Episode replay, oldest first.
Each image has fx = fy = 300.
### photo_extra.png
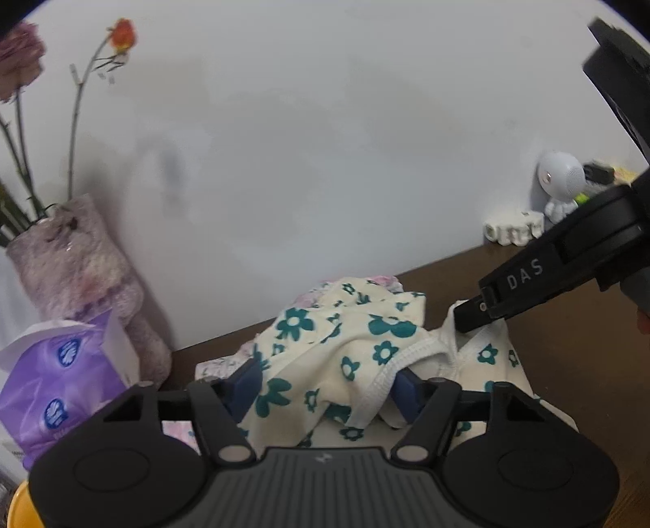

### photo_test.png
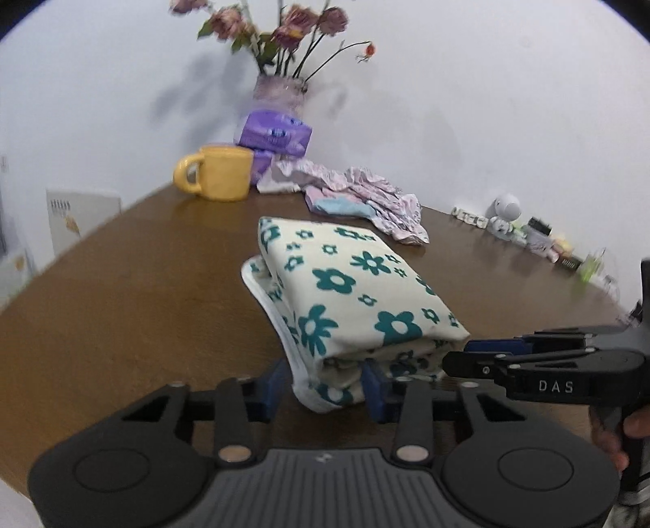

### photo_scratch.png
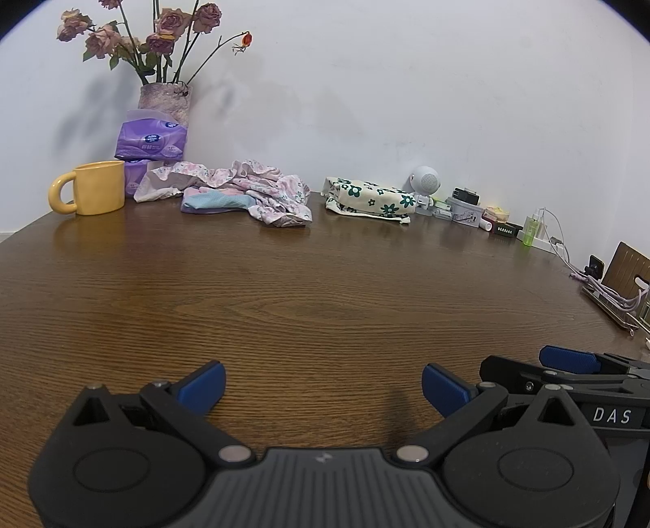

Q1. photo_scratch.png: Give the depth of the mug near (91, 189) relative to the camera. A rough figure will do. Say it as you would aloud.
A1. Thirty-four centimetres.

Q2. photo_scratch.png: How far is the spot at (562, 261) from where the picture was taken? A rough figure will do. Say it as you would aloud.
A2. Seventy-three centimetres.

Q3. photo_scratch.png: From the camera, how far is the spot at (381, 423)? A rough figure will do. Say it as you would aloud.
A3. Fifteen centimetres.

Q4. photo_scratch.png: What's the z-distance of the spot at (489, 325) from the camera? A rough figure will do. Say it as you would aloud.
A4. Twenty-seven centimetres.

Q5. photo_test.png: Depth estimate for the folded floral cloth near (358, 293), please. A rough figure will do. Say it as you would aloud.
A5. Nineteen centimetres.

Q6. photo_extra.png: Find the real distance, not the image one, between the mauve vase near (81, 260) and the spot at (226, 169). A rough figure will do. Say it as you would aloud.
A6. Nineteen centimetres.

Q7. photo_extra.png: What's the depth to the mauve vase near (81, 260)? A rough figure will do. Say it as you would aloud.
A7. Twenty-two centimetres.

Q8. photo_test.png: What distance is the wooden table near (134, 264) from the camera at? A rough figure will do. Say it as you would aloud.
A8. Twenty-seven centimetres.

